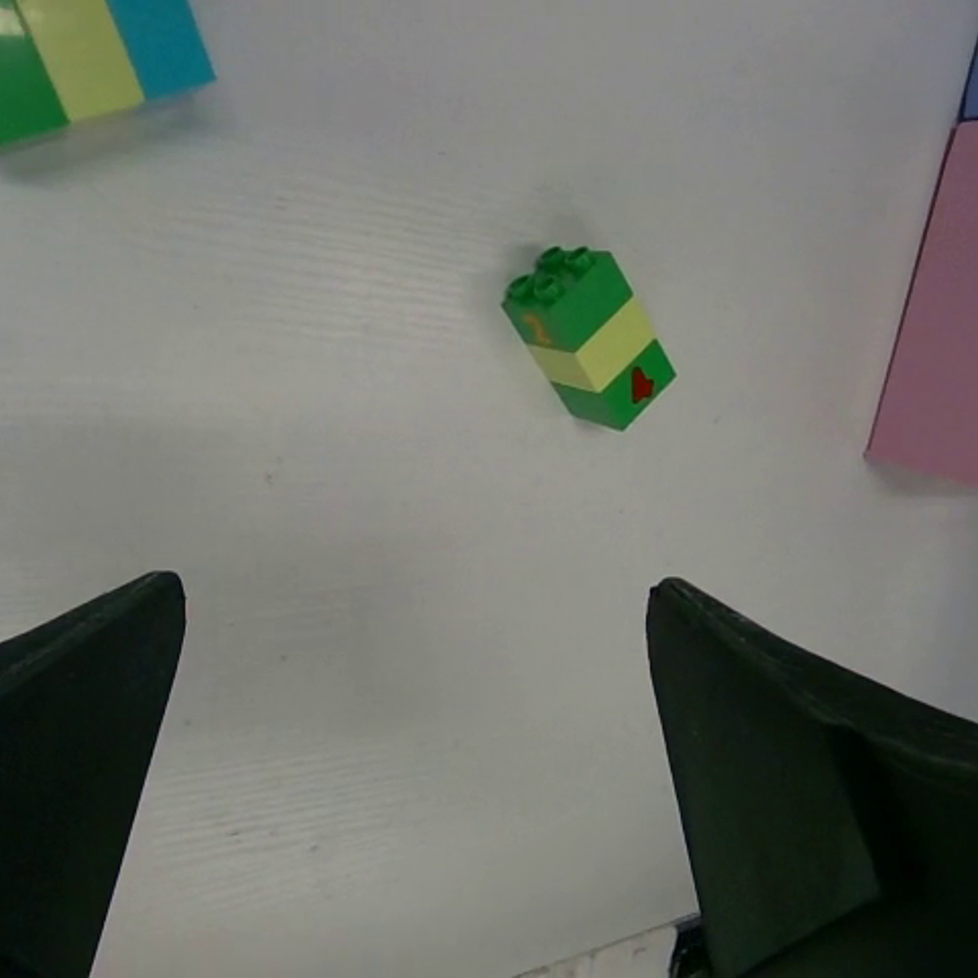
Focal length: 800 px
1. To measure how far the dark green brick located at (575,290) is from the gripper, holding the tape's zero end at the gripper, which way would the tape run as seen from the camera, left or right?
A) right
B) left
A)
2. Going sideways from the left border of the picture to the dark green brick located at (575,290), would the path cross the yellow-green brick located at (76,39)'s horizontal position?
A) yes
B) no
A)
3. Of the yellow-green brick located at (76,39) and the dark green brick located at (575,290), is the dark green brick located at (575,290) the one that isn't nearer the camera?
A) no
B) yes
B)
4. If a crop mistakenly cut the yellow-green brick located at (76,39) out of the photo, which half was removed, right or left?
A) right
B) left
B)
